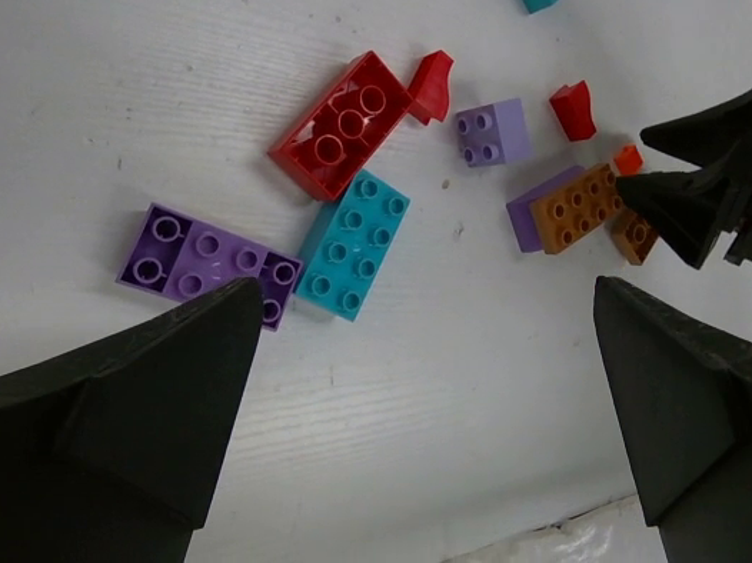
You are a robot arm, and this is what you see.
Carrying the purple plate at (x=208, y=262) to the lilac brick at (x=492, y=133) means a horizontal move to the right in the frame.
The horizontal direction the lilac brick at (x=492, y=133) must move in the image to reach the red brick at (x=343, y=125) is left.
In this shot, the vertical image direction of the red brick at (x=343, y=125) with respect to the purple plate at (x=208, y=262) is up.
